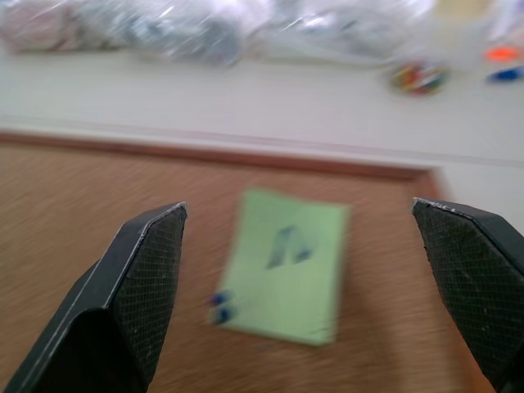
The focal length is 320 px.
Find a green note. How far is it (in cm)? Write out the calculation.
Position in the image: (282, 274)
Opposite edges: (231, 256), (340, 277)
Size in pixels = √((340 - 231)² + (277 - 256)²) = 111 px
Physical size ≈ 5.5 cm
Depth = focal length · physical size / size in pixels = 320 · 5.5 / 111 = 15.9 cm
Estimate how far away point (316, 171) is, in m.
0.224
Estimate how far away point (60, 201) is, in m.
0.202
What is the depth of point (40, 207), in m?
0.198
